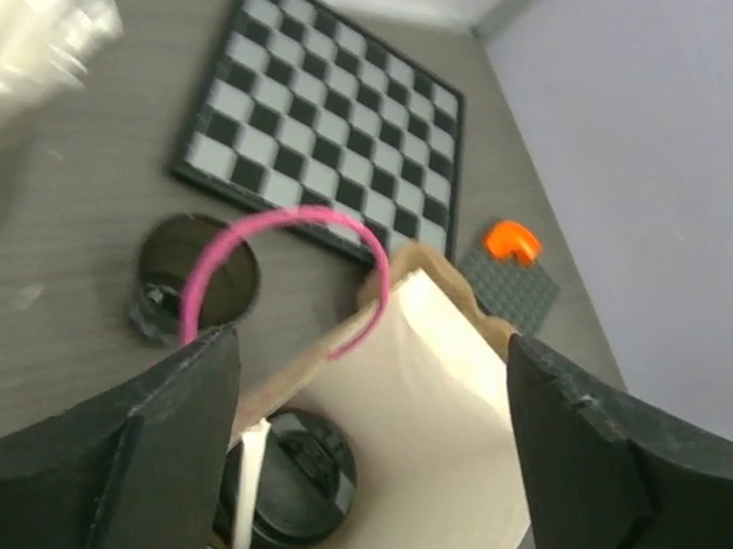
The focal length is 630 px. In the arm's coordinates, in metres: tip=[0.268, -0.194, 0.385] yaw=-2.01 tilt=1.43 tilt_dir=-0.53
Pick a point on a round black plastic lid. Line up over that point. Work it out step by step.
Round black plastic lid: pixel (307, 480)
Going straight down, the gripper lands at: (63, 532)
Gap right in the image ≈ 0.117 m
Gap up in the image ≈ 0.028 m
Image right, in the arm's axes = (cos(yaw), sin(yaw)) = (cos(-2.01), sin(-2.01)) = (-0.425, -0.905)
Image up, in the arm's axes = (-sin(yaw), cos(yaw)) = (0.905, -0.425)
Move = gap right · image right + gap up · image up = 0.117 · (-0.425, -0.905) + 0.028 · (0.905, -0.425) = (-0.024, -0.118) m
New position = tip + move = (0.268, -0.194) + (-0.024, -0.118) = (0.244, -0.312) m
Length of the move = √((-0.024)² + (-0.118)²) = 0.120 m
Already lined up (within 0.02 m)? 0.120 ≥ 0.02, so no
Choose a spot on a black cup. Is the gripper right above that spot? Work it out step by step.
Black cup: pixel (171, 248)
Going straight down, the gripper lands at: (63, 532)
Gap right in the image ≈ 0.016 m
Gap up in the image ≈ 0.192 m
Image right, in the arm's axes = (cos(yaw), sin(yaw)) = (cos(-2.01), sin(-2.01)) = (-0.425, -0.905)
Image up, in the arm's axes = (-sin(yaw), cos(yaw)) = (0.905, -0.425)
Move = gap right · image right + gap up · image up = 0.016 · (-0.425, -0.905) + 0.192 · (0.905, -0.425) = (0.167, -0.096) m
New position = tip + move = (0.268, -0.194) + (0.167, -0.096) = (0.435, -0.290) m
Length of the move = √(0.167² + (-0.096)²) = 0.193 m
Lined up (within 0.02 m)? 0.193 ≥ 0.02, so no
